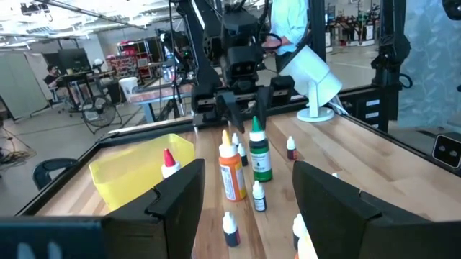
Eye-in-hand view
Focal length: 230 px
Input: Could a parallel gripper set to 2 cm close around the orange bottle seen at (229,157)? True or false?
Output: false
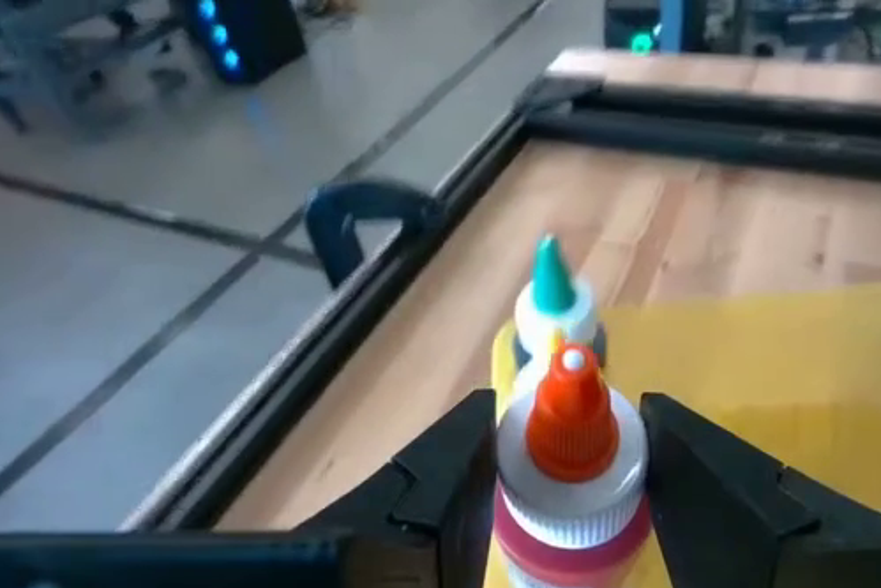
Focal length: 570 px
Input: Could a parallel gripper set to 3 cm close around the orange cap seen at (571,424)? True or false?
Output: true
